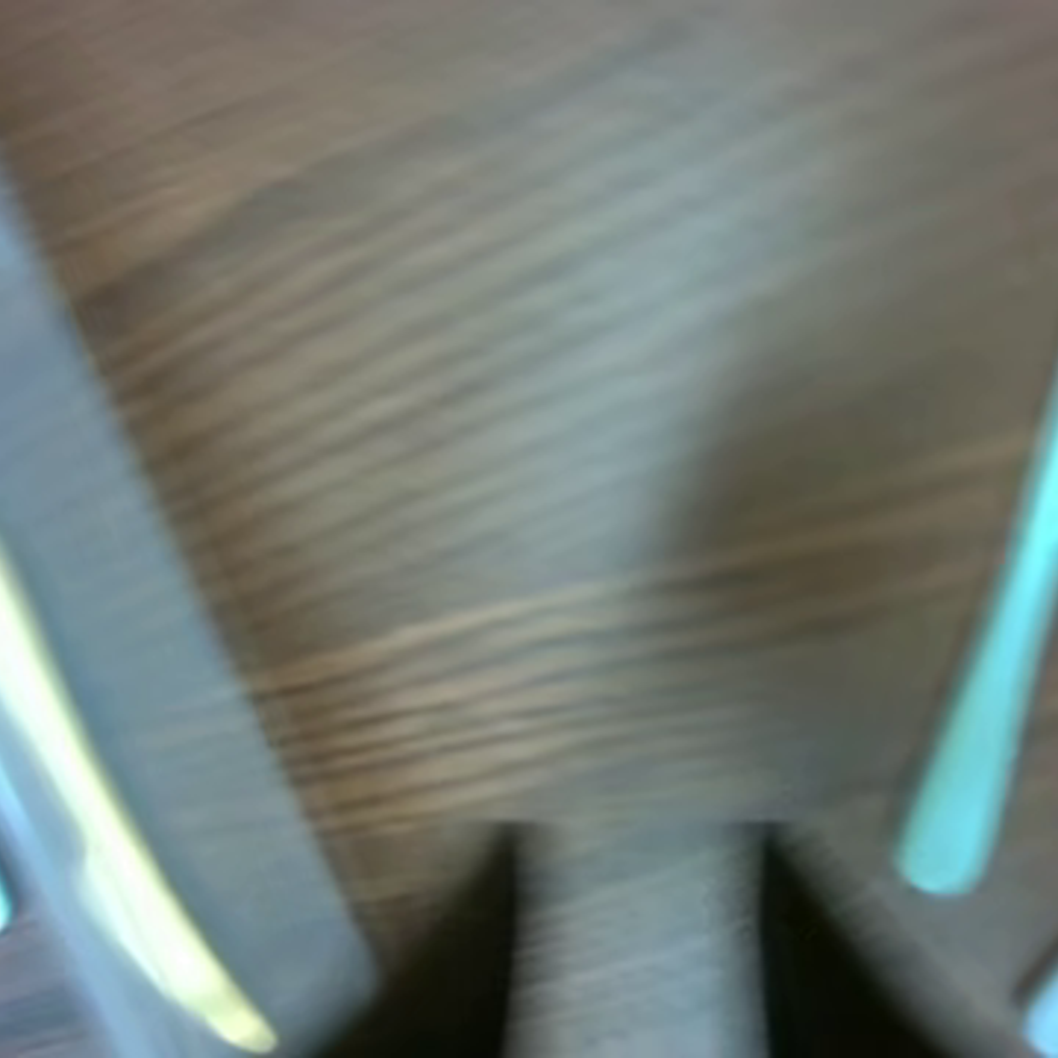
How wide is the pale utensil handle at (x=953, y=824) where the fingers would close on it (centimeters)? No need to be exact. 2 cm
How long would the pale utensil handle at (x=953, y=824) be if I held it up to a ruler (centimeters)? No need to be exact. 10 cm
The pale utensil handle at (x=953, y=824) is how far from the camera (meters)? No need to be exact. 0.25 m
